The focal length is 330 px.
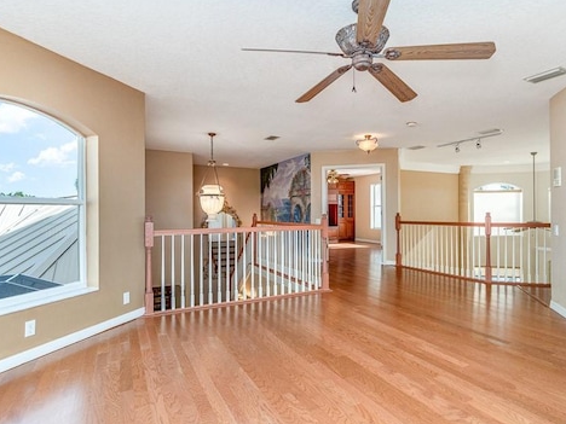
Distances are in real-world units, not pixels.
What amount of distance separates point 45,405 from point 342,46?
2.97 m

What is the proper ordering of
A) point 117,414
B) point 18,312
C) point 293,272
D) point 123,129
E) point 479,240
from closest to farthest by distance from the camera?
point 117,414 → point 18,312 → point 123,129 → point 293,272 → point 479,240

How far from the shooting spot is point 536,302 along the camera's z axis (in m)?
4.00

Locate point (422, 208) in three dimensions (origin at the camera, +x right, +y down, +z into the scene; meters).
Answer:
(3.69, -0.10, 8.33)

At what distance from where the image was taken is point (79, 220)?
3436 millimetres

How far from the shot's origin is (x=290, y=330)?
3396 mm

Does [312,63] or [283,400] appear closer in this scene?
[283,400]

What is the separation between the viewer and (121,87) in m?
3.69

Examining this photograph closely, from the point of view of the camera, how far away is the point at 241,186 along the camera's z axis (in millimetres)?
10362

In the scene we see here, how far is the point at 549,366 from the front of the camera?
7.83 ft

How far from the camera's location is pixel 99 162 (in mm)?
3466

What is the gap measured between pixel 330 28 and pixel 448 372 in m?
2.70

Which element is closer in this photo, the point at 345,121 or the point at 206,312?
the point at 206,312

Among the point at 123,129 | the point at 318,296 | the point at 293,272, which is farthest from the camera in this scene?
the point at 293,272

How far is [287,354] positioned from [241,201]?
25.6 ft

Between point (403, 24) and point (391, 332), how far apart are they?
107 inches

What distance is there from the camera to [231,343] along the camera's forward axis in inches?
122

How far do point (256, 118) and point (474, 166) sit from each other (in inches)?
286

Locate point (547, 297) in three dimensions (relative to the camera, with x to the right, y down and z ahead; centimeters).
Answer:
(362, 117, 419)

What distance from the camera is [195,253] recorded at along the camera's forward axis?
8.95 meters

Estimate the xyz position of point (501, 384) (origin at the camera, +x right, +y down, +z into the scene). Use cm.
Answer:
(152, 120, 217)

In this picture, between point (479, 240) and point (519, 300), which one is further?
point (479, 240)

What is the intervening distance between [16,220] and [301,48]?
2790 mm
